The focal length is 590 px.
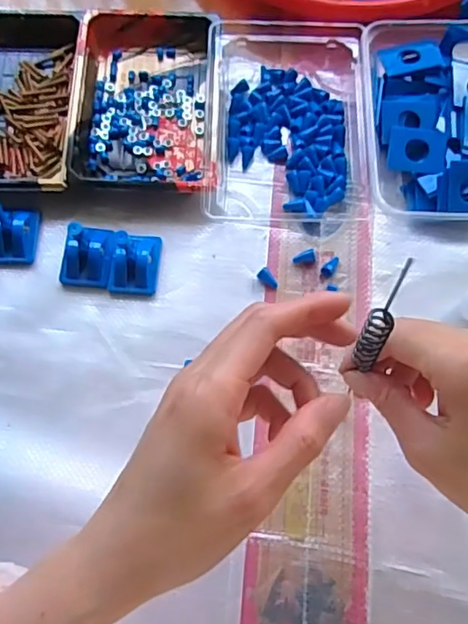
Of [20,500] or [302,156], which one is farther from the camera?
[302,156]

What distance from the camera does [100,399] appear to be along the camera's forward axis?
39.2cm

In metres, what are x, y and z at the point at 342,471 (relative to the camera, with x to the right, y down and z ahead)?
(0.069, 0.102, 0.371)

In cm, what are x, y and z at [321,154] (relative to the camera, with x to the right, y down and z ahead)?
(6.6, -11.9, 44.9)

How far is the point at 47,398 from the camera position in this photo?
0.393 metres

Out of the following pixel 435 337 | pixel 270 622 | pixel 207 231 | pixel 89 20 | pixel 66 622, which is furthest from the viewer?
pixel 89 20

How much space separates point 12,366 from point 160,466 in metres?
0.208

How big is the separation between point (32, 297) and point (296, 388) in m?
0.226

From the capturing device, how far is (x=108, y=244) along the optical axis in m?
0.416

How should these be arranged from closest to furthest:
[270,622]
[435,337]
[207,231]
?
[435,337]
[270,622]
[207,231]

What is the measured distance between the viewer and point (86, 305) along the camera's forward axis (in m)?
0.416

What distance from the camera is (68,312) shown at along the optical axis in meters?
0.413

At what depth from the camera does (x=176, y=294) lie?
0.419 m

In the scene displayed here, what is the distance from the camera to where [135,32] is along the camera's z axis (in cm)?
49.8

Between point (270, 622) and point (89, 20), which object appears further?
point (89, 20)

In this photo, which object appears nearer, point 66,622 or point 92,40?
point 66,622

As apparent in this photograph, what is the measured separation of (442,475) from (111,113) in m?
0.359

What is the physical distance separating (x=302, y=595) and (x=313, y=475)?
0.229 feet

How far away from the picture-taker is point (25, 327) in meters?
0.409

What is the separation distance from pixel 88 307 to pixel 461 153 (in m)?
0.293

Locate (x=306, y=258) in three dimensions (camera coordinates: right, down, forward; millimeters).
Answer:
(53, -38, 424)

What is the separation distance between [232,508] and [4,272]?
0.277 meters

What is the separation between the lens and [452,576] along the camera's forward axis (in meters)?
0.351
